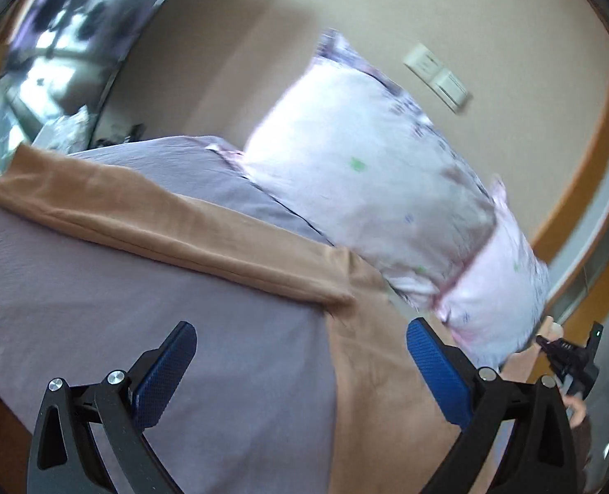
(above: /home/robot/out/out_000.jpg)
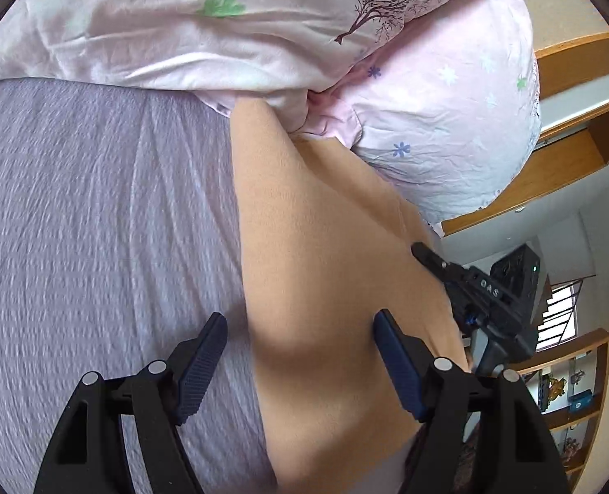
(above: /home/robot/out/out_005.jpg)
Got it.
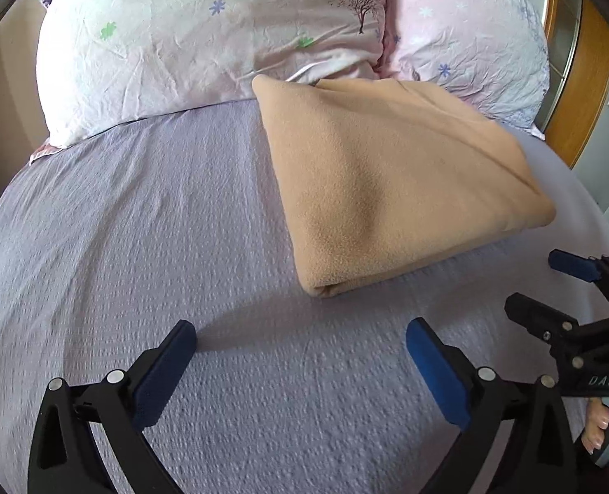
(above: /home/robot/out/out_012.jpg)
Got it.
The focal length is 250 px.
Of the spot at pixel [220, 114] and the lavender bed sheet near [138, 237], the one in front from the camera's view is the lavender bed sheet near [138, 237].
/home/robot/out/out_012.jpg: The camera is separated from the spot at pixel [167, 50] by 0.20 m.
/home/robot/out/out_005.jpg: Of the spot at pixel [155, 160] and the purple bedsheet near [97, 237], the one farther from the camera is the spot at pixel [155, 160].
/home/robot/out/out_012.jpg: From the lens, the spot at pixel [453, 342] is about 0.12 m away.
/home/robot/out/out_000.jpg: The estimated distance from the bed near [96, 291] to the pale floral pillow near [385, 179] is 0.46 m.
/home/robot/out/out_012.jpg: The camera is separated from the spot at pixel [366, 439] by 0.09 m.
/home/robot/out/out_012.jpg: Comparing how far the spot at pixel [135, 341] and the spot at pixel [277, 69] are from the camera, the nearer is the spot at pixel [135, 341].
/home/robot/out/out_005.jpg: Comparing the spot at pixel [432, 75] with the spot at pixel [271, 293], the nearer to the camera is the spot at pixel [271, 293].
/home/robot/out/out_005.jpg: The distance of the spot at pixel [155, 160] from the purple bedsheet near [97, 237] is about 0.05 m.
